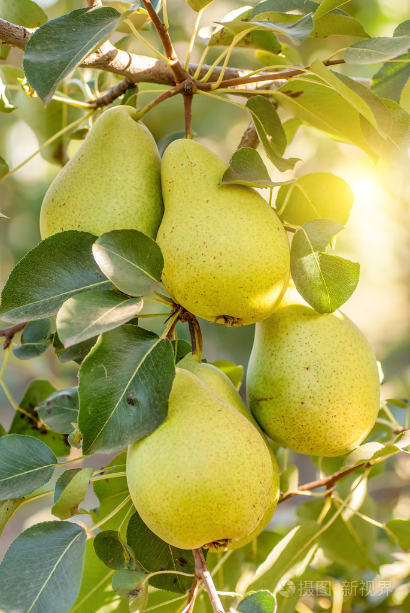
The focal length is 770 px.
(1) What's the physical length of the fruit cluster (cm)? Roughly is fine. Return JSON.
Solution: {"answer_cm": 21}
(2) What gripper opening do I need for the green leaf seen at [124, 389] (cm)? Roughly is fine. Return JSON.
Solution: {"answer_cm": 4}
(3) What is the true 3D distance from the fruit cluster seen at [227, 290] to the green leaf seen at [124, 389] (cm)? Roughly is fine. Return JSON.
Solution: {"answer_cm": 7}
